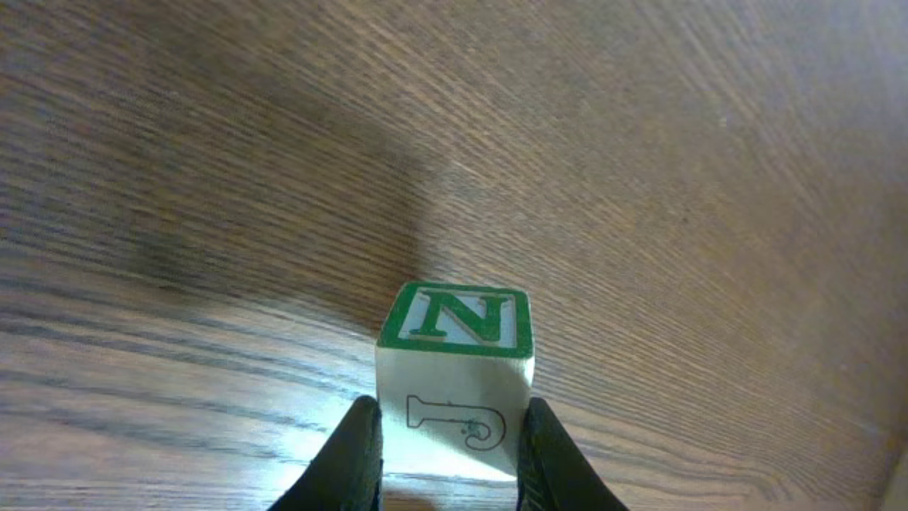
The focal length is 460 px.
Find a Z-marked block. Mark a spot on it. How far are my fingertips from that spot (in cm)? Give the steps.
Where the fingertips would meet: pixel (449, 423), depth ≈ 9.5 cm
Z-marked block: pixel (456, 341), depth ≈ 9.0 cm
Forward = object depth − fingertip depth = 9.0 − 9.5 = -0.5 cm
Right of the fingertips ≈ 0.1 cm
Down from the fingertips ≈ -1.8 cm
Straight-line distance = √(forward² + right² + down²) = √((-0.5)² + 0.1² + (-1.8)²) = 1.9 cm
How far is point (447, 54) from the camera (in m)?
0.120
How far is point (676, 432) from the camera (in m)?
0.231
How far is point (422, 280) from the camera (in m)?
0.130
